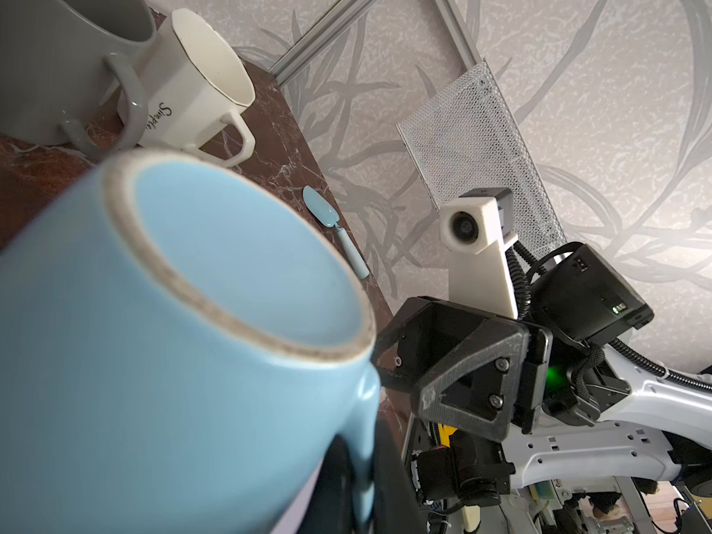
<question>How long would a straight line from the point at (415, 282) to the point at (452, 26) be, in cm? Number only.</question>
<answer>50.2</answer>
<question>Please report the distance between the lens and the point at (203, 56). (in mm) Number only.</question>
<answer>300</answer>
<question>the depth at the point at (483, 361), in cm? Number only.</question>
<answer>16.4</answer>
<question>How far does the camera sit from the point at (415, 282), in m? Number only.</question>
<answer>0.744</answer>
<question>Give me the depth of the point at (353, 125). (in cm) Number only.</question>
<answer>70.4</answer>
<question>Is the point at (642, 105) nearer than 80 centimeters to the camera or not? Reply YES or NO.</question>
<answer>YES</answer>
